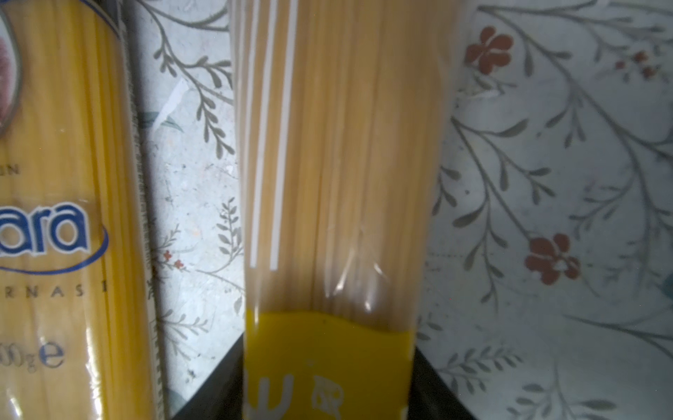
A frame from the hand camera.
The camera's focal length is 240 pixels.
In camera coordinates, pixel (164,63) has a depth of 10.1 centimeters.
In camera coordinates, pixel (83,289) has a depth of 8.7 centimeters.
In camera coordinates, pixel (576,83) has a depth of 8.3 centimeters.
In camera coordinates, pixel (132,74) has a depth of 10.3 centimeters.
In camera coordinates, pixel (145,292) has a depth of 9.9 centimeters.
